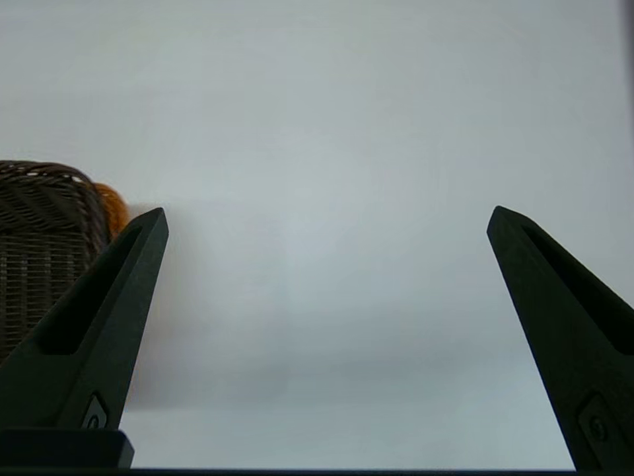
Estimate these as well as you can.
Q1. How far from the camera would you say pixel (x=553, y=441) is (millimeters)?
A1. 483mm

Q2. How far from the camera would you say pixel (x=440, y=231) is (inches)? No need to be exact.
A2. 20in

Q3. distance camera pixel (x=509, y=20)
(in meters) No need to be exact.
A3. 0.54m

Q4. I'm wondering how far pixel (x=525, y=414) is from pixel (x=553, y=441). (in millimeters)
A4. 41mm

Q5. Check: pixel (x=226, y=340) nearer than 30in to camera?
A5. yes

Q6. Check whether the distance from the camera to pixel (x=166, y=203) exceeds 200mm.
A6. yes

